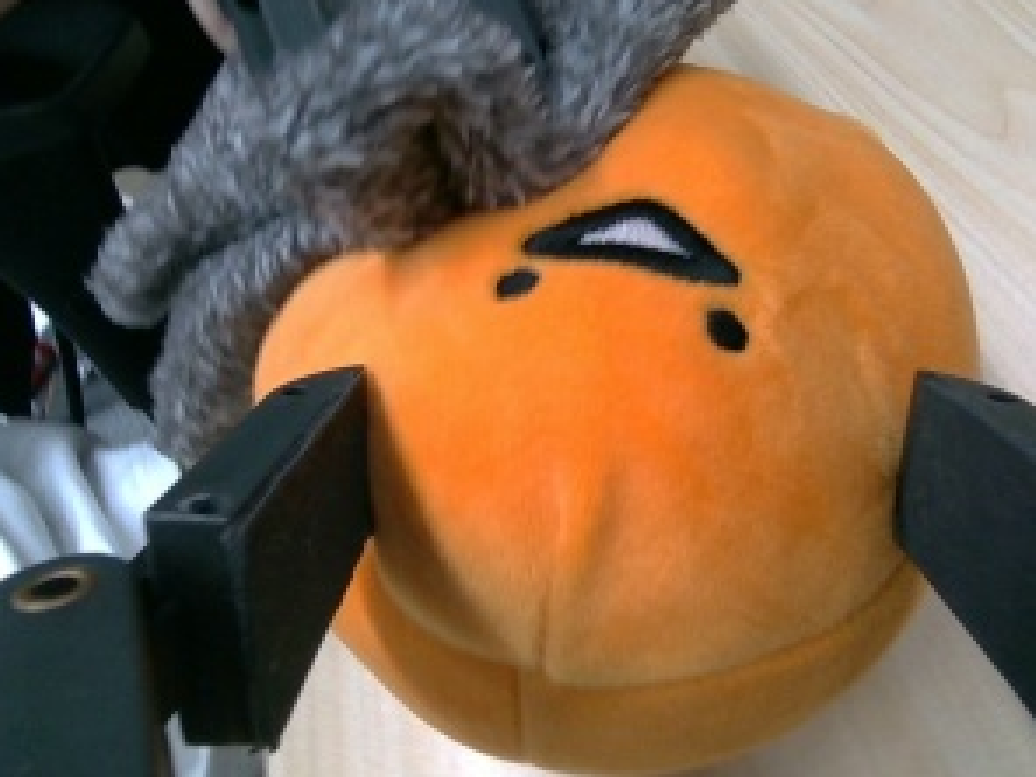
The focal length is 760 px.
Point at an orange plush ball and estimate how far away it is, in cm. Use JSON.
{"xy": [607, 446], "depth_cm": 8.9}
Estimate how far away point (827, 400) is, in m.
0.090
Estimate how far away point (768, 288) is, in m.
0.092
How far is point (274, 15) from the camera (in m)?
0.115
